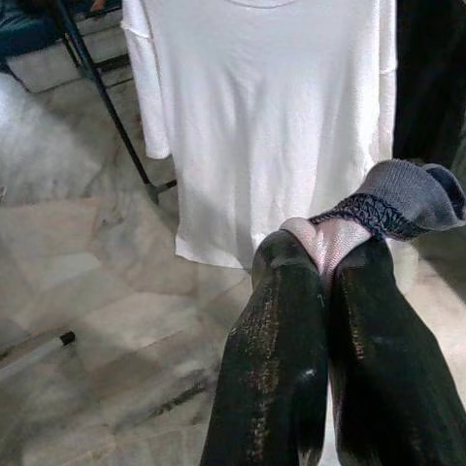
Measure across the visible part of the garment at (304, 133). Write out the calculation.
Physical span ~ 47.3 cm
Edges: (145, 133), (392, 133)
Span in the image = 392 - 145 = 247 px
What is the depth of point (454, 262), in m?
0.983
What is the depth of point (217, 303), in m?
0.946
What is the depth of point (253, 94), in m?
0.647
